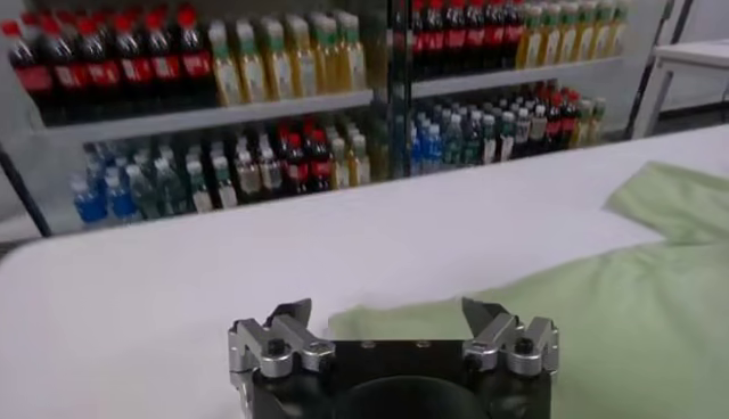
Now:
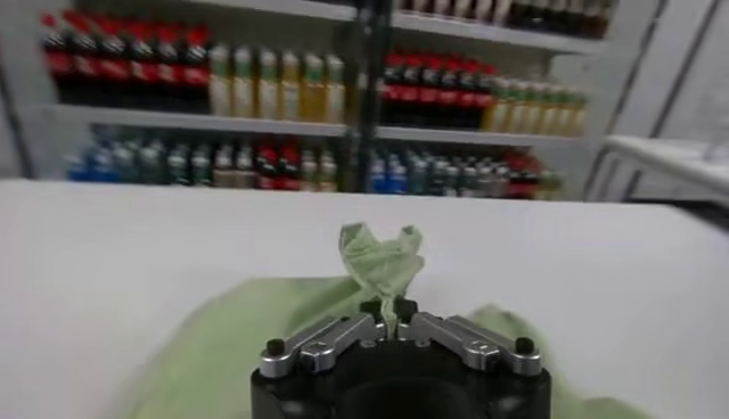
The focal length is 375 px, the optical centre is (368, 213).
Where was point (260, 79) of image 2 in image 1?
[269, 54]
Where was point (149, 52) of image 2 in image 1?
[136, 46]
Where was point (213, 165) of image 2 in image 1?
[233, 164]
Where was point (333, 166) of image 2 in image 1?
[362, 139]
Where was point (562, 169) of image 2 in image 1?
[602, 95]
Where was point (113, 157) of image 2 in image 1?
[121, 176]
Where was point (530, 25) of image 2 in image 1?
out of view
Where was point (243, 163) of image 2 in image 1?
[265, 155]
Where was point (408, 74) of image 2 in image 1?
[432, 18]
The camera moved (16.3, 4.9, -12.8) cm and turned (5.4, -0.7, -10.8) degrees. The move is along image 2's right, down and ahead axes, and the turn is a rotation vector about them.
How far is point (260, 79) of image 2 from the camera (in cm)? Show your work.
Match in image 1: (269, 54)
Lens distortion: small
Corrected for the turn = (269, 54) rotated by (-5.4, 0.7, 10.8) degrees = (304, 80)
Parallax in x = 304 − 260 = 44 px
Pixels from centre = 304 − 368 = -64 px
Depth = (focal length × move right − pixels from centre × move ahead) / parallax = (375 × 16.3 − (-64) × (-12.8)) / 44 = (6112.5 − 819.2) / 44 = 5293.3 / 44 = 120.3 cm
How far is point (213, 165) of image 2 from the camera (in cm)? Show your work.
Match in image 1: (233, 164)
Lens distortion: small
Corrected for the turn = (233, 164) rotated by (-5.4, 0.7, 10.8) degrees = (248, 176)
Parallax in x = 248 − 213 = 35 px
Pixels from centre = 248 − 368 = -120 px
Depth = (focal length × move right − pixels from centre × move ahead) / parallax = (375 × 16.3 − (-120) × (-12.8)) / 35 = (6112.5 − 1536) / 35 = 4576.5 / 35 = 130.8 cm
